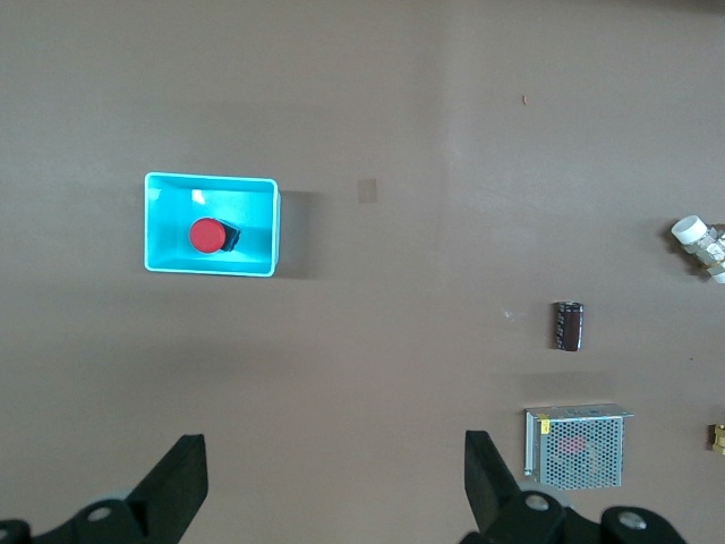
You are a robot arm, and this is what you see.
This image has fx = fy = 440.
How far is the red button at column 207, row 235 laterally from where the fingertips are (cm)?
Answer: 16.2 centimetres left or so.
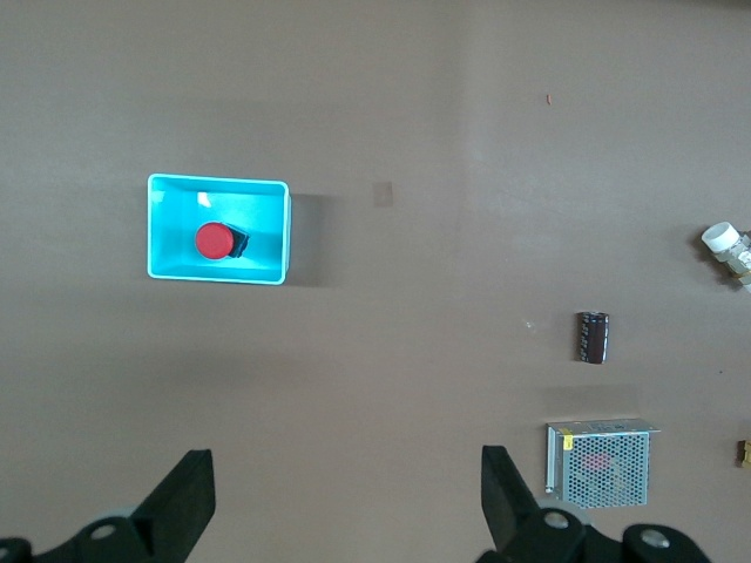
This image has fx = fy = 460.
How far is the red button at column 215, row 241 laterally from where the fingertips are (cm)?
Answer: 15.8 centimetres left or so.
